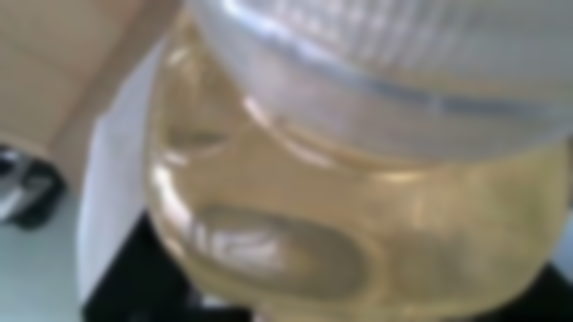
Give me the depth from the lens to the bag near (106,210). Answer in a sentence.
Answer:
It's about 233 mm away.
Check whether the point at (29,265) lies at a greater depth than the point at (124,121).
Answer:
yes
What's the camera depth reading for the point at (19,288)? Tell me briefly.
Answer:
About 1711 mm.
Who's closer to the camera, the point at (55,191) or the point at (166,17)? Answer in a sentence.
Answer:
It's the point at (166,17).
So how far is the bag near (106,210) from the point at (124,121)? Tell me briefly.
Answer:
~60 mm
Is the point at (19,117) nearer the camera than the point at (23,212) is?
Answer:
yes
